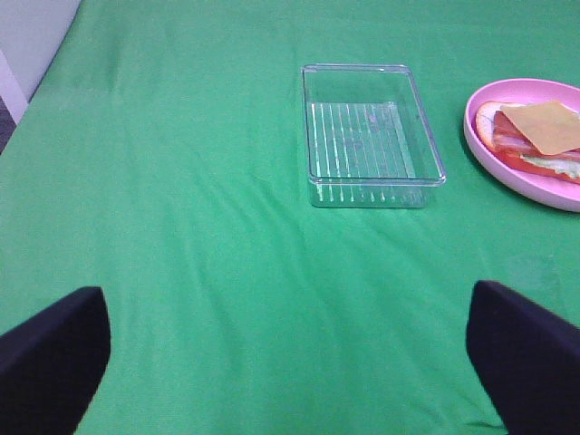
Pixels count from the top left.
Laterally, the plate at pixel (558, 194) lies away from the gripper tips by 28 cm to the right.
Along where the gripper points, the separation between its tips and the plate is 32 cm.
